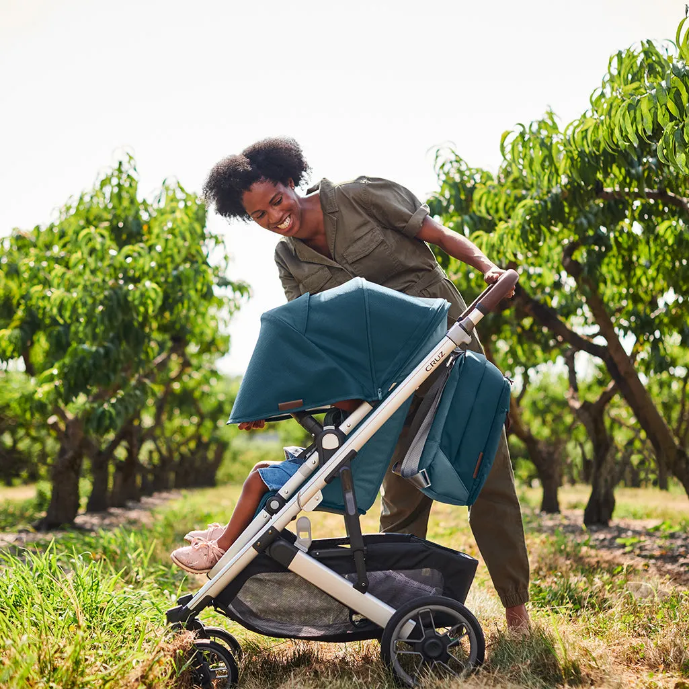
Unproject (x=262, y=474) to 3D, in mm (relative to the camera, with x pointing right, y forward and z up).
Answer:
(-309, 2691, -492)

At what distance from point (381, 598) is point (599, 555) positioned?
3.42 m

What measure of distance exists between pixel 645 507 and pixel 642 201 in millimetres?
8428

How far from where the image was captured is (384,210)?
3094 mm

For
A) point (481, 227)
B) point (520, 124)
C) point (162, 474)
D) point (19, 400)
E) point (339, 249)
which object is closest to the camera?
point (339, 249)

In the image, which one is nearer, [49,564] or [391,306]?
[391,306]

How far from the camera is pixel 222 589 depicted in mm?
2621

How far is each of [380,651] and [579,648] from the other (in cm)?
75

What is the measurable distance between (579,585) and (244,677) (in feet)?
6.62

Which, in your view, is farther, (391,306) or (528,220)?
(528,220)

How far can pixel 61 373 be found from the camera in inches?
259

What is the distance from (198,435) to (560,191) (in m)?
17.9

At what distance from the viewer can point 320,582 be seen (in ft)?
8.50

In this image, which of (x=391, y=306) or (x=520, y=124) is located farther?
(x=520, y=124)

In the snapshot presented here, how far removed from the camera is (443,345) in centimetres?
271

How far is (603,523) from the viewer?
8148 millimetres

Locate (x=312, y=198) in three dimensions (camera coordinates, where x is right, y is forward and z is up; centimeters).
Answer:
(-14, 313, 64)

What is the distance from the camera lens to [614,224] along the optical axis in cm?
527

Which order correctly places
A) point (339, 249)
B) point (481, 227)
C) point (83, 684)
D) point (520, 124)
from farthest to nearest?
point (481, 227) > point (520, 124) > point (339, 249) > point (83, 684)

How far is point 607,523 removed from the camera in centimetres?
817

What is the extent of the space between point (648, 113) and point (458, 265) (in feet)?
11.3

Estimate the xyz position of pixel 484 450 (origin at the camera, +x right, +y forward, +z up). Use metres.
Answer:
(0.55, 2.79, -0.41)

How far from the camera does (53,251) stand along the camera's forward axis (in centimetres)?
728
